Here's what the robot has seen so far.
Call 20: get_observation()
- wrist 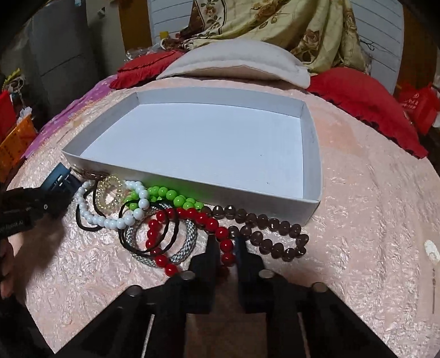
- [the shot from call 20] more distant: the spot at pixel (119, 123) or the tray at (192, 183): the spot at pixel (119, 123)
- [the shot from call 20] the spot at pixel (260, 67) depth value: 33.8 cm
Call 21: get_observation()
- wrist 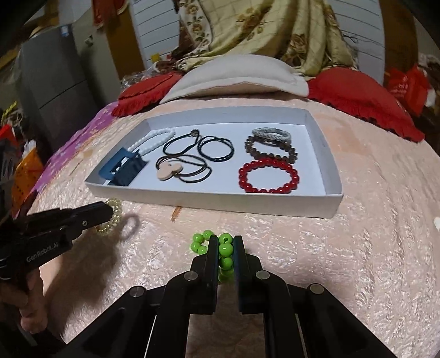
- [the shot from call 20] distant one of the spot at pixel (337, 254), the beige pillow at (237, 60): the beige pillow at (237, 60)
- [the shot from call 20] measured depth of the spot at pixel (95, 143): 24.1 cm
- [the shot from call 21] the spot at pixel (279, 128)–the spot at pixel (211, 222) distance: 20.3 cm
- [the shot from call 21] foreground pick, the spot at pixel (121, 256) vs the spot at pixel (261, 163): the spot at pixel (121, 256)
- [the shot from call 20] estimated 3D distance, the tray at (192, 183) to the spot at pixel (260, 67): 35.4 cm
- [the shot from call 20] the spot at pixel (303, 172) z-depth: 17.0 cm
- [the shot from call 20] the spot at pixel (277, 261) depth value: 11.0 cm
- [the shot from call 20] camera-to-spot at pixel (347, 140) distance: 21.7 cm
